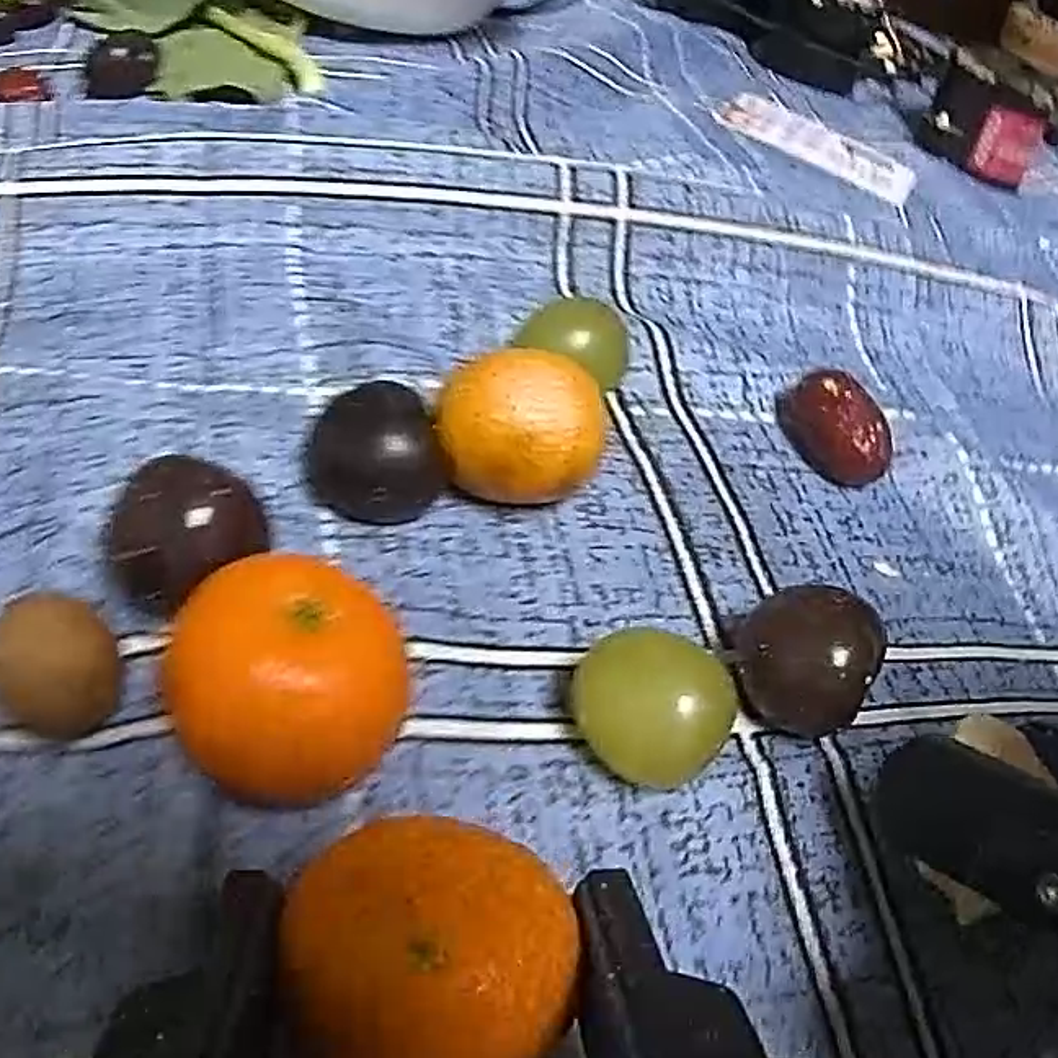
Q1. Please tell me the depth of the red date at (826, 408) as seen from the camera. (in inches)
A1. ~8.4 inches

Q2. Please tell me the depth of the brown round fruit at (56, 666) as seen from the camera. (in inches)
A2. ~5.3 inches

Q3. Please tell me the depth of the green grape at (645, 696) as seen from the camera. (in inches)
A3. ~5.8 inches

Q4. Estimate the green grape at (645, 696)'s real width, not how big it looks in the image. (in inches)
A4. ~1.0 inches

